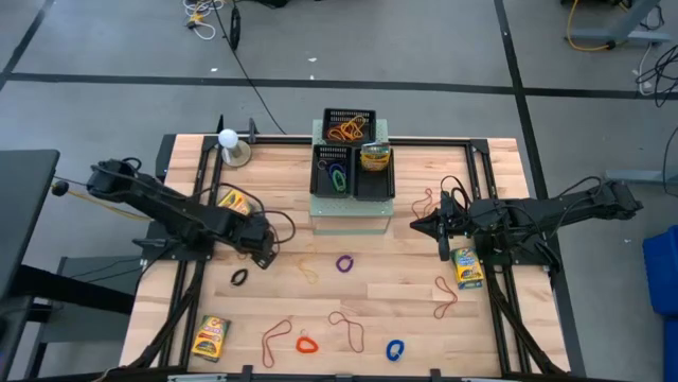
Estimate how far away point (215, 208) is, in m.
0.783
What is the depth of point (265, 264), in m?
0.914
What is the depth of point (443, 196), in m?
0.860
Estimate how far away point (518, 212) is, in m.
0.760
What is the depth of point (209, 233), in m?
0.789
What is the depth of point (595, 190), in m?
0.748
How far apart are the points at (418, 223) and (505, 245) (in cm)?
24.9
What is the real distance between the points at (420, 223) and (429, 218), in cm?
3.0
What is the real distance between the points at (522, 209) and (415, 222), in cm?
24.6
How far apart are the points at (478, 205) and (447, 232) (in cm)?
12.0
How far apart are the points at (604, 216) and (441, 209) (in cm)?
39.4
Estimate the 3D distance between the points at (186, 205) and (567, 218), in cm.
91.0
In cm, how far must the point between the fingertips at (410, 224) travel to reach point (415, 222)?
1.6
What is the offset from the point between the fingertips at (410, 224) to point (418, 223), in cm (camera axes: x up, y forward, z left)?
0.3, -0.6, -2.1
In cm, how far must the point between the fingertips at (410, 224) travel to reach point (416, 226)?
2.3
